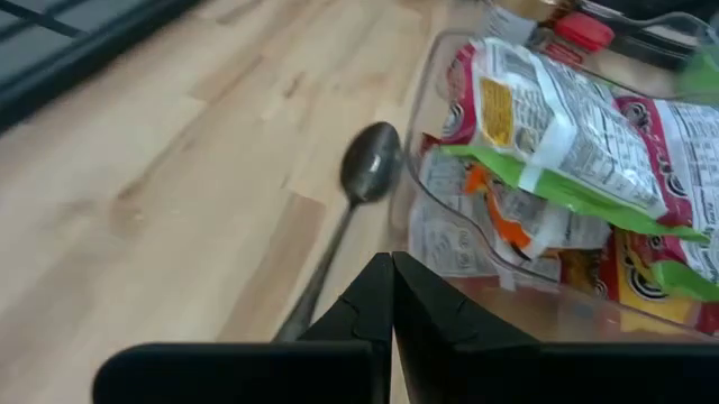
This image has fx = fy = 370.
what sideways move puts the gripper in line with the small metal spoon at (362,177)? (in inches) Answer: From here, 0.4 inches to the left.
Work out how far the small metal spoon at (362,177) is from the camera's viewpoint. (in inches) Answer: 10.9 inches from the camera.
